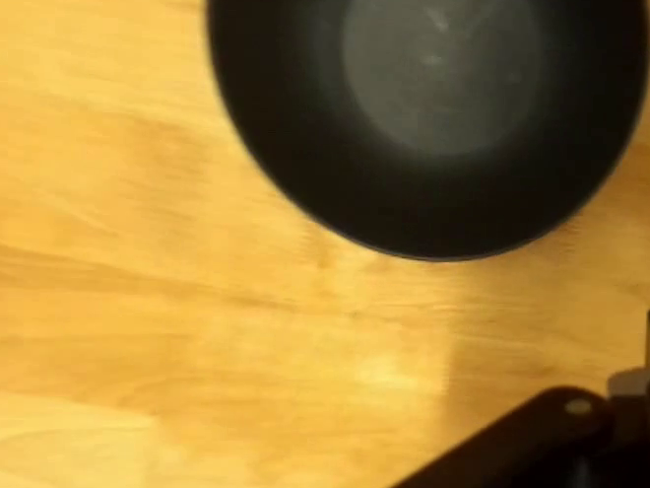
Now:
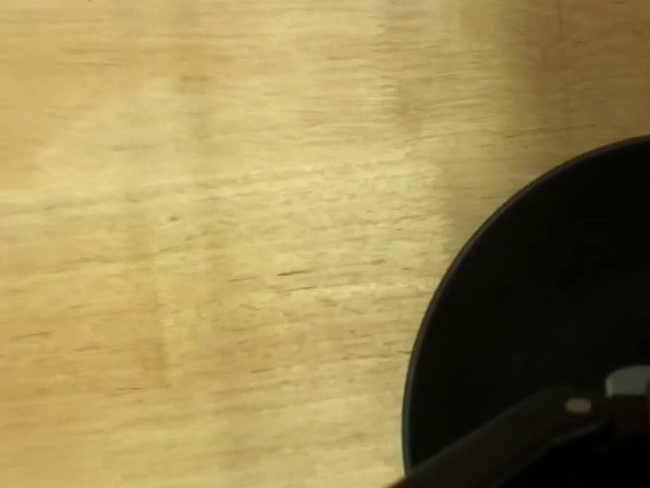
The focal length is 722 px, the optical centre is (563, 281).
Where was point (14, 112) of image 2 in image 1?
out of view
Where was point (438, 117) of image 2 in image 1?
out of view
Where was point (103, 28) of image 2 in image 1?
out of view
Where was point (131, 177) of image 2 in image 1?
out of view
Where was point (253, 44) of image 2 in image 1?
out of view
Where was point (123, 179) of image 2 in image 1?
out of view
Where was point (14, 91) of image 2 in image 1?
out of view
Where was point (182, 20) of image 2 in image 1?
out of view
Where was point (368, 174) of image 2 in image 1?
out of view
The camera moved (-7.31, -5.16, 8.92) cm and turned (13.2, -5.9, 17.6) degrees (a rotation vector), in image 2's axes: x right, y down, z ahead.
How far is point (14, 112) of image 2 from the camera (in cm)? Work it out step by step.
Match in image 1: out of view, so can't triangulate
Depth ~ 27.4 cm
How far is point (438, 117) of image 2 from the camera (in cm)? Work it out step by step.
Match in image 1: out of view, so can't triangulate
Depth ~ 27.8 cm
